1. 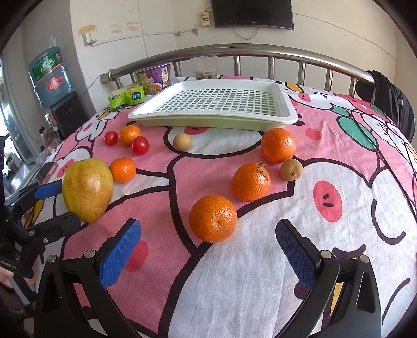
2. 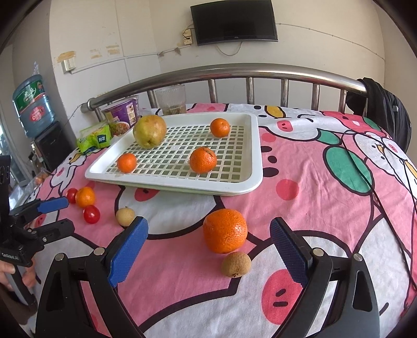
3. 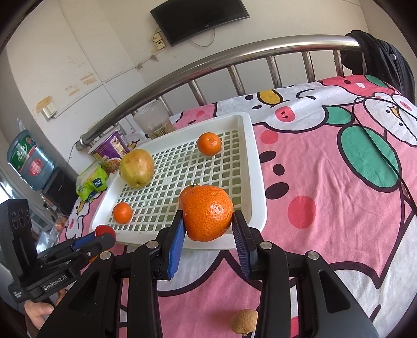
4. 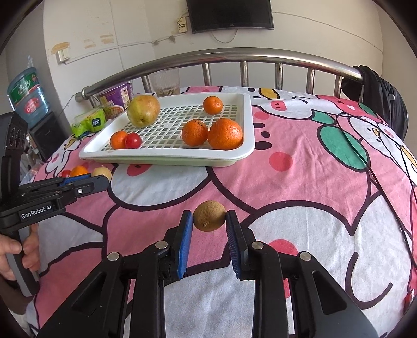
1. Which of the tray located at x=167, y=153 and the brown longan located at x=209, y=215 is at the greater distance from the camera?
The tray is further.
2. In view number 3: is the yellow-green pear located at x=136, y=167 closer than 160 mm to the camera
No
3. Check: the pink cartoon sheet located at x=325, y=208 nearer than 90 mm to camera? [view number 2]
No
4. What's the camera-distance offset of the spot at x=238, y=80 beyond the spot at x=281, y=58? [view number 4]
948 mm behind.
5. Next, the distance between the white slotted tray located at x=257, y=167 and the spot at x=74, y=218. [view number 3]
My estimate is 515 mm.
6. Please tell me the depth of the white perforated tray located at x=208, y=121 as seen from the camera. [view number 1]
252 mm from the camera.
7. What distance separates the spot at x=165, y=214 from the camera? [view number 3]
Approximately 221 mm.
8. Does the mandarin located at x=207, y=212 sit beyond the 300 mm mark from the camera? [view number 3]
No
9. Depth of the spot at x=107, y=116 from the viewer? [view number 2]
Roughly 392 mm from the viewpoint.
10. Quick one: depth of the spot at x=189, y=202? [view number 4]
Looks like 175 mm.
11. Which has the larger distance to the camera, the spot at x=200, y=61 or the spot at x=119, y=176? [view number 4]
The more distant is the spot at x=200, y=61.
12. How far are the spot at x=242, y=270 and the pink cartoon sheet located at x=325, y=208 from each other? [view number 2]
About 140 mm.
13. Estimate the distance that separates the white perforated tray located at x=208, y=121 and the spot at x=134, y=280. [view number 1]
Estimated: 241 mm.
